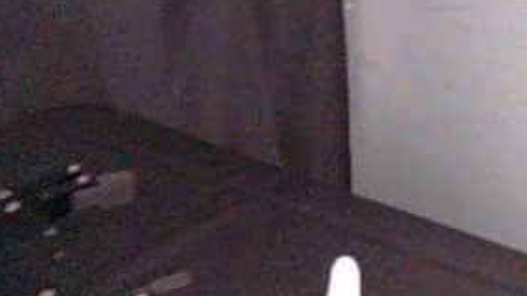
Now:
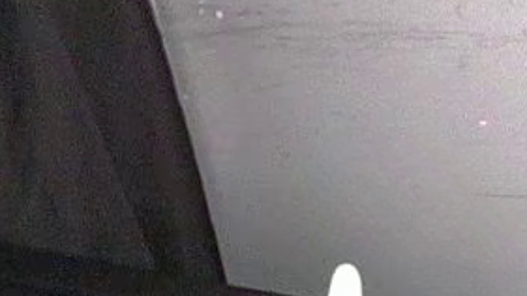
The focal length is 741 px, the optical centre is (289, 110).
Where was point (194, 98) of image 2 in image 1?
[359, 8]
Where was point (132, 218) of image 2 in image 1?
[271, 122]
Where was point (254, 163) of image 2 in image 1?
[410, 89]
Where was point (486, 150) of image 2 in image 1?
out of view
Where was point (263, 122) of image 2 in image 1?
[431, 45]
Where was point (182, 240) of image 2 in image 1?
[318, 156]
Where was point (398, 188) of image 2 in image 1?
out of view
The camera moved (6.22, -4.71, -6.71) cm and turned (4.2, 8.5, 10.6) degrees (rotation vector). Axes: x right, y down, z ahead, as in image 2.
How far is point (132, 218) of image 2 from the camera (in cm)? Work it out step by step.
Match in image 1: (271, 122)
Lens distortion: small
Without the rotation = (271, 122) rotated by (-4.2, -8.5, -10.6) degrees = (168, 190)
Parallax in x = 168 − 132 = 36 px
Pixels from centre = 168 − 289 = -121 px
Depth = (focal length × move right − pixels from centre × move ahead) / parallax = (741 × 6.22 − (-121) × (-6.71)) / 36 = (4609.02 − 811.91) / 36 = 3797.11 / 36 = 105.5 cm
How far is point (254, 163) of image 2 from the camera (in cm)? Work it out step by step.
Match in image 1: (410, 89)
Lens distortion: small
Without the rotation = (410, 89) rotated by (-4.2, -8.5, -10.6) degrees = (299, 132)
Parallax in x = 299 − 254 = 45 px
Pixels from centre = 299 − 289 = 10 px
Depth = (focal length × move right − pixels from centre × move ahead) / parallax = (741 × 6.22 − 10 × (-6.71)) / 45 = (4609.02 − (-67.1)) / 45 = 4676.12 / 45 = 103.9 cm
